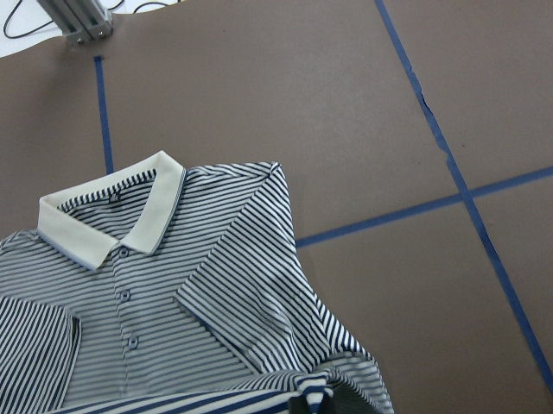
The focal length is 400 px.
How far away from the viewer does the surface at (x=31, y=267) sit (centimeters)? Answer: 47.6 centimeters.
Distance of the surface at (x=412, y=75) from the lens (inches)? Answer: 19.7 inches.
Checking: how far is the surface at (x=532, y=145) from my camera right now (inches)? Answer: 17.7 inches.
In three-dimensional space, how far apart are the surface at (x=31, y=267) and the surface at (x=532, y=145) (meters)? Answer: 0.599 meters.
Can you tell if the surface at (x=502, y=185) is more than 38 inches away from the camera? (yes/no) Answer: No.
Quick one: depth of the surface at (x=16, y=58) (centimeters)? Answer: 59.3 centimeters.
